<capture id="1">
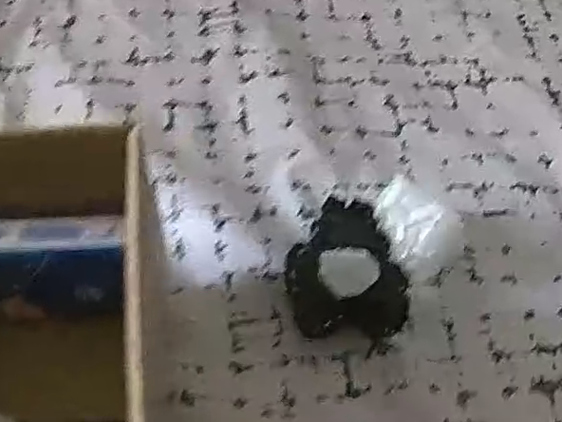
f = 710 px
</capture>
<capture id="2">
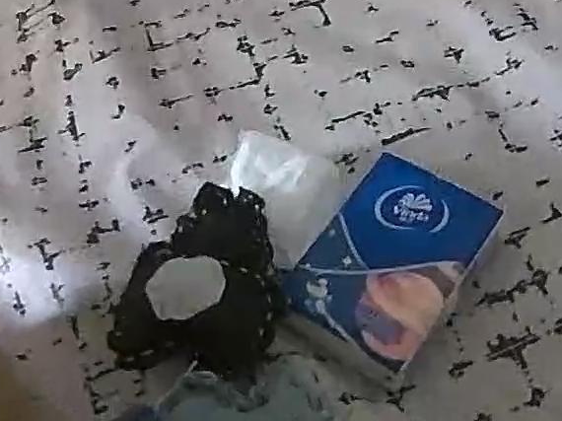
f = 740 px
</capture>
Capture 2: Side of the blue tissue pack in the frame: right.
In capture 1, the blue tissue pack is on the left.
